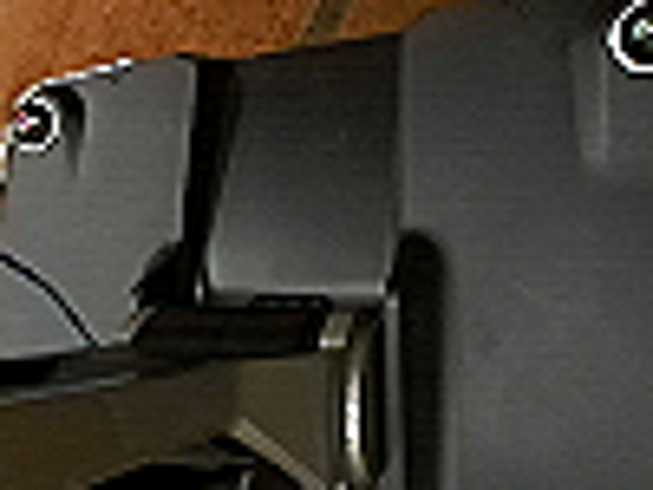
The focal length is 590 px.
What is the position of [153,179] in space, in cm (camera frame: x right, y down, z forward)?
(-14.9, -5.6, 51.6)

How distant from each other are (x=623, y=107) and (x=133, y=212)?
39.1 cm

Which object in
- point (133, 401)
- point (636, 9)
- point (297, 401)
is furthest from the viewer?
point (636, 9)

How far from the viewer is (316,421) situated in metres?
0.322

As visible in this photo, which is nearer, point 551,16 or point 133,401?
point 133,401

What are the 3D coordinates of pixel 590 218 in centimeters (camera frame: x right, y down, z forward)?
(17.8, -1.8, 39.2)

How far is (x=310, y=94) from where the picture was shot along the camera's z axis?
52.2cm

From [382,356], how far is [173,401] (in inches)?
6.97

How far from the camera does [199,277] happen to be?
0.501 m

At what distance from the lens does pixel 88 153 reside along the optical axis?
549mm

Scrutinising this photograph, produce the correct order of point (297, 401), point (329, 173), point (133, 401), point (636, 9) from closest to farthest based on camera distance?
point (133, 401) → point (297, 401) → point (636, 9) → point (329, 173)

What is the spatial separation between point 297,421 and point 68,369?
4.96 inches

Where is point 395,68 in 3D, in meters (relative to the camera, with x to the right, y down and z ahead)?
(0.058, -0.150, 0.502)

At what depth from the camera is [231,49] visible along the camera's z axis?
2.720 ft

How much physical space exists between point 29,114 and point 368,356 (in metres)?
0.423

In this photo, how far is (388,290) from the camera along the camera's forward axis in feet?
1.362

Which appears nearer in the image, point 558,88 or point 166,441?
point 166,441

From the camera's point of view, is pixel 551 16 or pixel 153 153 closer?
pixel 551 16

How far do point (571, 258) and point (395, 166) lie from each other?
155 mm

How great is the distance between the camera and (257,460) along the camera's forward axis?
0.308 m

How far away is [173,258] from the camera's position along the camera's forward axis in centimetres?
49.2

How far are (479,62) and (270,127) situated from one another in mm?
190

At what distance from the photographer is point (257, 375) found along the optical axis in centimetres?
29.2
